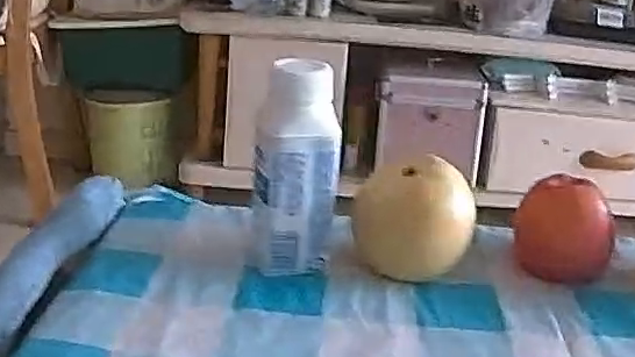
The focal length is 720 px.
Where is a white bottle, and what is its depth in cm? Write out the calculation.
Location: (297, 172)
Endpoints: (292, 275), (300, 58)
Size in pixels = √((300 - 292)² + (275 - 58)²) = 217 px
Actual size ≈ 14.0 cm
Depth = focal length × actual size / size in pixels = 720 × 14.0 / 217 = 46.5 cm
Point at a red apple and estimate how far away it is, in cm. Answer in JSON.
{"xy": [564, 230], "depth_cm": 43.6}
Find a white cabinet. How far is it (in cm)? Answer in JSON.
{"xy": [541, 126], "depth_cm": 138.9}
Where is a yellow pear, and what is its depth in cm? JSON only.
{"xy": [415, 219], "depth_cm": 43.3}
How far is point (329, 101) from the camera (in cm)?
43.0
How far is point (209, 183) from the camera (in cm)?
155.7
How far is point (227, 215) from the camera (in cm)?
54.8
